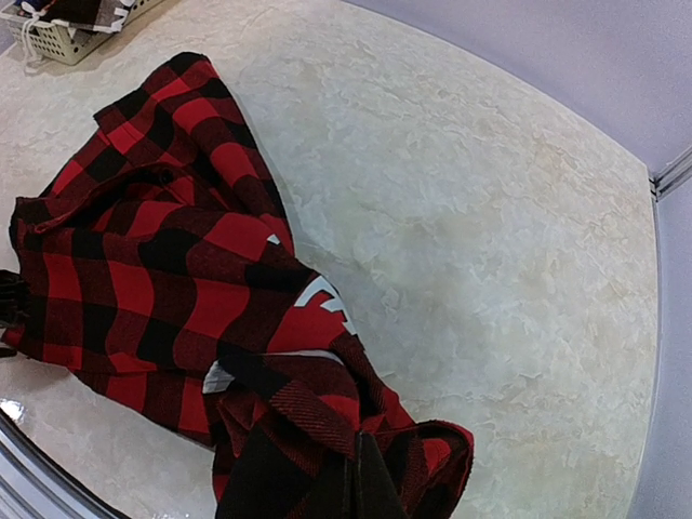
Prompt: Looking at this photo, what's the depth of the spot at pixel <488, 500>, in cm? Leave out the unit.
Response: 25.3

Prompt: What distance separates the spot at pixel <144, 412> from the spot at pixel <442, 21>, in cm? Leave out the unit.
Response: 63.8

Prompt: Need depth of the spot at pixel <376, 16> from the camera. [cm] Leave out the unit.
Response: 50.0

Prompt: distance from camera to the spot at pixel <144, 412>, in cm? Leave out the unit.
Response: 23.5

